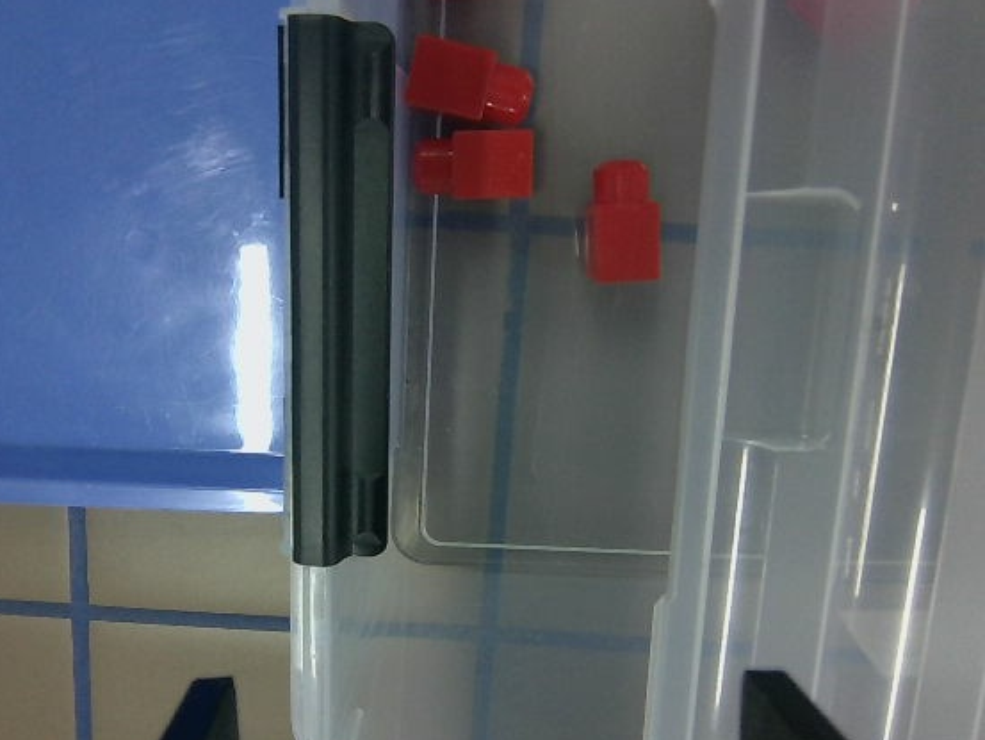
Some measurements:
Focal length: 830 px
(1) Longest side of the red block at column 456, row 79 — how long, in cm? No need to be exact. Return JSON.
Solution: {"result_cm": 6}
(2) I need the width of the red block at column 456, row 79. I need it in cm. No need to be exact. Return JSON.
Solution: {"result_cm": 3}
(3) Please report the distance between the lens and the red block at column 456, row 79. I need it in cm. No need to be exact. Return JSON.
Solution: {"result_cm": 38}
